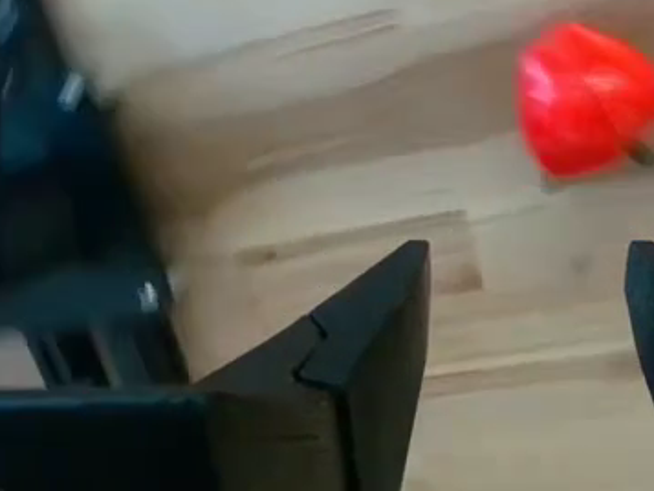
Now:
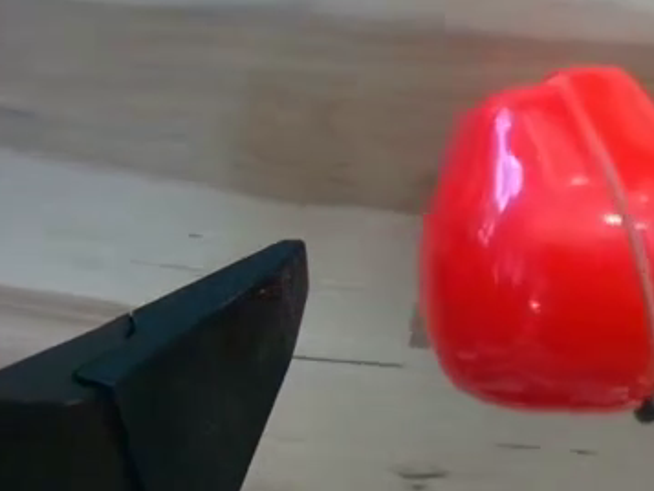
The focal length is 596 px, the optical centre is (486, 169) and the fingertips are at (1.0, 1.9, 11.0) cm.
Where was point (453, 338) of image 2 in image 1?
[539, 155]
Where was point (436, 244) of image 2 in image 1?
[522, 122]
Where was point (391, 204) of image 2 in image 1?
[510, 127]
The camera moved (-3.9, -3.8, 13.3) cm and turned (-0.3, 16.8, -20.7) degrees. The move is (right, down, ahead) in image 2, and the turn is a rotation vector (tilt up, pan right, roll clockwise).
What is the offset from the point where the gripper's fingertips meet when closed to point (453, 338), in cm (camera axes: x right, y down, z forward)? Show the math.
Match in image 1: (539, 155)
Lens distortion: small
With the camera's turn undone = (539, 155) rotated by (0.3, -16.8, 20.7) degrees = (368, 140)
Shift in y = 140 − 338 = -198 px
Pixels from centre = 140 − 169 = -29 px
Depth = (focal length × move down − pixels from centre × move ahead) ÷ shift = (596 × (-3.8) − (-29) × 13.3) ÷ (-198) = (-2264.8 − (-385.7)) ÷ (-198) = -1879.1 ÷ (-198) = 9.5 cm
Right of the camera = (x − centre x) × depth ÷ focal length = (453 − 486) × 9.5 ÷ 596 = -0.5 cm
Down from the camera = (y − centre y) × depth ÷ focal length = (338 − 169) × 9.5 ÷ 596 = 2.7 cm
Offset = (right, down, depth) − fingertips = (-0.5, 2.7, 9.5) − (1.0, 1.9, 11.0) = (-1.5, 0.8, -1.5) cm
Would closing now pinch that exact spot? yes
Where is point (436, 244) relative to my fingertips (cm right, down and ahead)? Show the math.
Match in image 1: (522, 122)
Lens distortion: small
With the camera's turn undone = (522, 122) rotated by (0.3, -16.8, 20.7) degrees = (364, 102)
Shift in y = 102 − 244 = -142 px
Pixels from centre = 102 − 169 = -67 px
Depth = (focal length × move down − pixels from centre × move ahead) ÷ shift = (596 × (-3.8) − (-67) × 13.3) ÷ (-142) = (-2264.8 − (-891.1)) ÷ (-142) = -1373.7 ÷ (-142) = 9.7 cm
Right of the camera = (x − centre x) × depth ÷ focal length = (436 − 486) × 9.7 ÷ 596 = -0.8 cm
Down from the camera = (y − centre y) × depth ÷ focal length = (244 − 169) × 9.7 ÷ 596 = 1.2 cm
Offset = (right, down, depth) − fingertips = (-0.8, 1.2, 9.7) − (1.0, 1.9, 11.0) = (-1.8, -0.7, -1.3) cm
Would closing now pinch that exact spot? maybe
